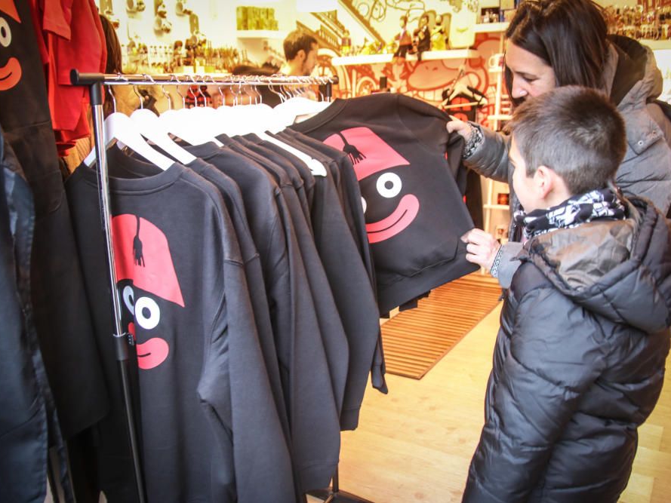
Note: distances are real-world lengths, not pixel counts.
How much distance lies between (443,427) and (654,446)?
92 centimetres

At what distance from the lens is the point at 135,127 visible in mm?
1311

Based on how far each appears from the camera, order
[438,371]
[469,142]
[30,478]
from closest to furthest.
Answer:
1. [30,478]
2. [469,142]
3. [438,371]

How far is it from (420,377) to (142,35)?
269cm

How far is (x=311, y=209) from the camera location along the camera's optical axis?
1.45m

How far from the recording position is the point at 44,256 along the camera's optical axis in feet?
4.07

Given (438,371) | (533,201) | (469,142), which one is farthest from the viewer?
(438,371)

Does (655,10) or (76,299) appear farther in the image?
(655,10)

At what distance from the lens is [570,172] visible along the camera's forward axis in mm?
1328

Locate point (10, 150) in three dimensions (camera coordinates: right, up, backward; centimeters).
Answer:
(-58, 18, -108)

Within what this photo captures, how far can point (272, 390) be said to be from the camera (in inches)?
49.5

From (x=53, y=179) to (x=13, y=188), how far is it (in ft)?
0.49

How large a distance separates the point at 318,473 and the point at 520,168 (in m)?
0.86

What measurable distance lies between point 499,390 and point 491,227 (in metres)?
4.09

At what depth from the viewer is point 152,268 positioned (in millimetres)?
1281

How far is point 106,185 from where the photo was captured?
47.4 inches

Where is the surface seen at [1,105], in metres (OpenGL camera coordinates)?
(-0.62, 0.27, -1.12)

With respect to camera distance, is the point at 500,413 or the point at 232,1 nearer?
the point at 500,413

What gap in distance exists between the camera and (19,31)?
46.5 inches

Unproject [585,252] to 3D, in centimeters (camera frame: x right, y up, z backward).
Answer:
(50, 0, -120)

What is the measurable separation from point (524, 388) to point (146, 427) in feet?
2.72

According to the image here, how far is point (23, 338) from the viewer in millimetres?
1127

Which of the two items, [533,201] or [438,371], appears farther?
[438,371]
